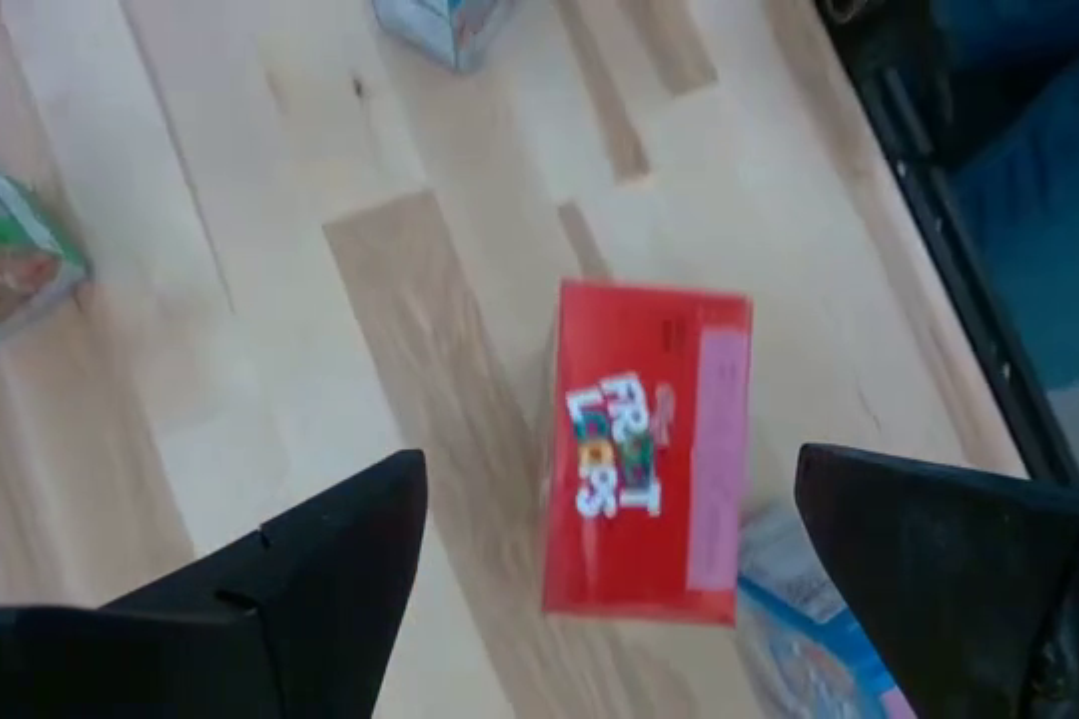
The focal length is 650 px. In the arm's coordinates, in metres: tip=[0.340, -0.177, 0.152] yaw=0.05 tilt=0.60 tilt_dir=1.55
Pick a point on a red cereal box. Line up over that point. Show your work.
Red cereal box: at (644, 450)
Where the gripper would land: (593, 488)
Gap right in the picture ≈ 0.011 m
Gap up in the picture ≈ 0.007 m
Picture right, in the arm's axes = (cos(yaw), sin(yaw)) = (cos(0.05), sin(0.05)) = (0.999, 0.050)
Picture up, in the arm's axes = (-sin(yaw), cos(yaw)) = (-0.050, 0.999)
Move = gap right × picture right + gap up × picture up = 0.011 × (0.999, 0.050) + 0.007 × (-0.050, 0.999) = (0.011, 0.008) m
Goal = tip + move = (0.340, -0.177) + (0.011, 0.008) = (0.351, -0.169) m
Distance to move = √(0.011² + 0.008²) = 0.014 m
Lined up already (within 0.02 m)? 0.014 < 0.02, so yes
